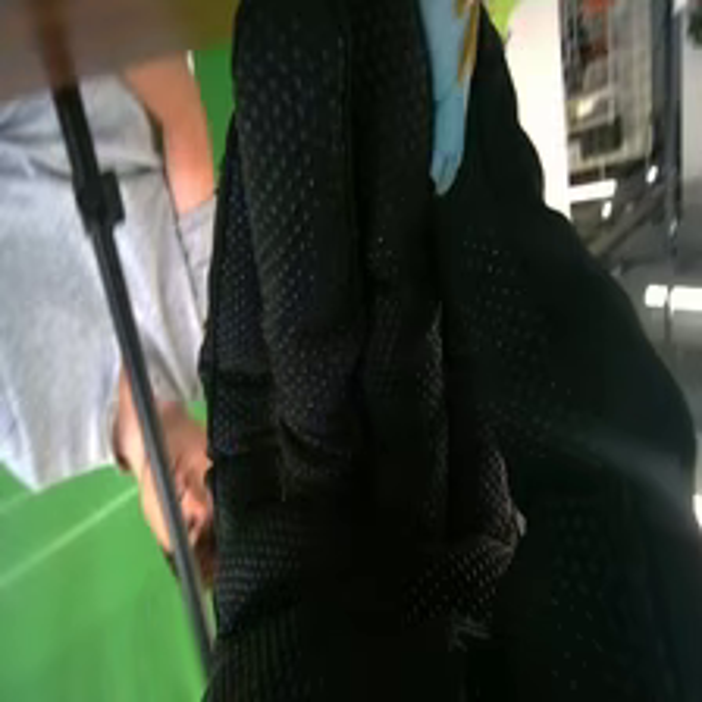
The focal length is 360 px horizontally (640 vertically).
What distance is there between pixel (164, 83) and pixel (17, 330) in centimetres?
approximately 34.2 cm
What is the distance between the camera and pixel (42, 208) in centimetres?
approximately 57.5 cm
What's the difference between how far pixel (170, 199) is and how far pixel (104, 186) is from the camera in centimetres?
approximately 33.5 cm
Now find how far pixel (42, 208) is from pixel (104, 186). Measure in centimetres.
approximately 36.3 cm
Tell which is farther away: pixel (73, 612) or pixel (164, 83).
pixel (73, 612)
